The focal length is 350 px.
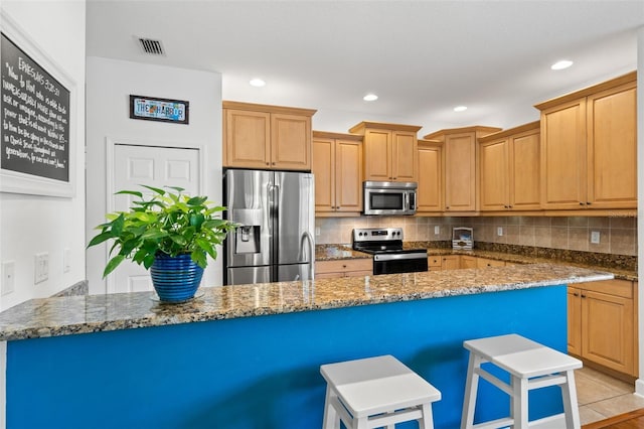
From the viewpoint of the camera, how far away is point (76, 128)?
172cm

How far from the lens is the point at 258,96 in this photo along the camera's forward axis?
3.86 metres

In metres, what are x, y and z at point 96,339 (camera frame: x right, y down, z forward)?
(-0.76, 0.42, 1.18)

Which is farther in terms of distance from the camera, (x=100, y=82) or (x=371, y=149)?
(x=371, y=149)

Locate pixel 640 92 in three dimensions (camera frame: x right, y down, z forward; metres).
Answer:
(2.27, -0.87, 2.49)

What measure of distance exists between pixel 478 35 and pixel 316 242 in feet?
8.97

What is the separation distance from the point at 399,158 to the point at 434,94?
0.83 metres

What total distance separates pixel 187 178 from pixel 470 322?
2.59 metres

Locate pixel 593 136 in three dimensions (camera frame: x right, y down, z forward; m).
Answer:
(2.31, -0.66, 2.98)

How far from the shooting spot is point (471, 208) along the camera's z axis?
4410 mm

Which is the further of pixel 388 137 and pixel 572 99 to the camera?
pixel 388 137

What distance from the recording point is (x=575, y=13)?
7.59 feet

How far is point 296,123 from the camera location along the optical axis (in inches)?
142

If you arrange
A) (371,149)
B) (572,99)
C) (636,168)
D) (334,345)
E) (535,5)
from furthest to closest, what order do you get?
(371,149), (572,99), (636,168), (535,5), (334,345)

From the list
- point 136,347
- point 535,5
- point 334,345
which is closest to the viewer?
point 136,347

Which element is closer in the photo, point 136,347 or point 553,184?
point 136,347

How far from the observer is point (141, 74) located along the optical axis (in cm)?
308

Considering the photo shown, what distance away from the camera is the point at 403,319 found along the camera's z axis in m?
1.60

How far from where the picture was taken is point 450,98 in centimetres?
400

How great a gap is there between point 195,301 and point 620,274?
10.3 feet

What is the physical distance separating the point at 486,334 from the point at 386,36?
2136 mm

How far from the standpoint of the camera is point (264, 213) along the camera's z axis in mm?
3213

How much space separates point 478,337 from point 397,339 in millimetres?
459
